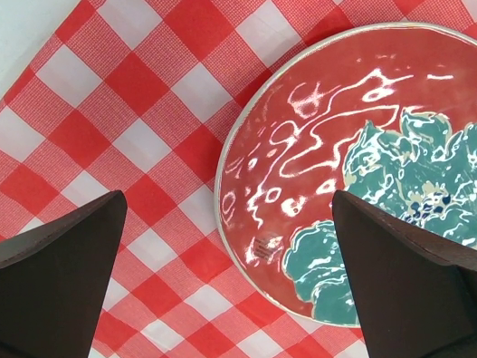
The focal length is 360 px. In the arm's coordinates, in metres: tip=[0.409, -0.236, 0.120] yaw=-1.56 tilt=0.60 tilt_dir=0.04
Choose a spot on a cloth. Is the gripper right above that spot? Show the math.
Cloth: at (127, 102)
Going straight down, the gripper lands at: (231, 150)
Offset right in the picture ≈ -0.069 m
Offset up in the picture ≈ 0.027 m
Picture right, in the arm's axes = (cos(yaw), sin(yaw)) = (cos(-1.56), sin(-1.56)) = (0.011, -1.000)
Picture up, in the arm's axes = (-sin(yaw), cos(yaw)) = (1.000, 0.011)
Move = offset right × picture right + offset up × picture up = -0.069 × (0.011, -1.000) + 0.027 × (1.000, 0.011) = (0.026, 0.069) m
Target = tip + move = (0.409, -0.236) + (0.026, 0.069) = (0.435, -0.167) m
Length of the move = √(0.026² + 0.069²) = 0.074 m
Lined up (within 0.02 m)? 0.074 ≥ 0.02, so no
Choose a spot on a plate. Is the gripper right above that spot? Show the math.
Plate: at (396, 113)
Going straight down, the gripper lands at: (231, 150)
Offset right in the picture ≈ 0.107 m
Offset up in the picture ≈ 0.021 m
Picture right, in the arm's axes = (cos(yaw), sin(yaw)) = (cos(-1.56), sin(-1.56)) = (0.011, -1.000)
Picture up, in the arm's axes = (-sin(yaw), cos(yaw)) = (1.000, 0.011)
Move = offset right × picture right + offset up × picture up = 0.107 × (0.011, -1.000) + 0.021 × (1.000, 0.011) = (0.022, -0.107) m
Target = tip + move = (0.409, -0.236) + (0.022, -0.107) = (0.431, -0.343) m
Length of the move = √(0.022² + (-0.107)²) = 0.109 m
Lined up (within 0.02 m)? 0.109 ≥ 0.02, so no
